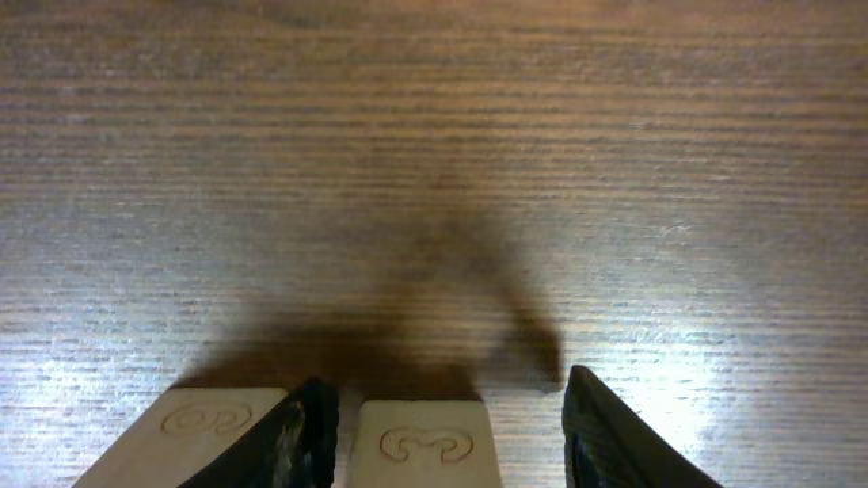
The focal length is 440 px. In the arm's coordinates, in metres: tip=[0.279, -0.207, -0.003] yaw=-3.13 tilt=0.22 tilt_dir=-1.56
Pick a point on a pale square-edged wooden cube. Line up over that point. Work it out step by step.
Pale square-edged wooden cube: pixel (422, 445)
Going straight down, the gripper lands at: (430, 400)
Gap right in the picture ≈ -0.001 m
Gap up in the picture ≈ -0.002 m
Picture right, in the arm's axes = (cos(yaw), sin(yaw)) = (cos(-3.13), sin(-3.13)) = (-1.000, -0.012)
Picture up, in the arm's axes = (-sin(yaw), cos(yaw)) = (0.012, -1.000)
Move = gap right × picture right + gap up × picture up = -0.001 × (-1.000, -0.012) + (-0.002) × (0.012, -1.000) = (0.001, 0.002) m
Goal = tip + move = (0.279, -0.207) + (0.001, 0.002) = (0.280, -0.205) m
Length of the move = √(0.001² + 0.002²) = 0.002 m
Lined up already (within 0.02 m)? 0.002 < 0.02, so yes
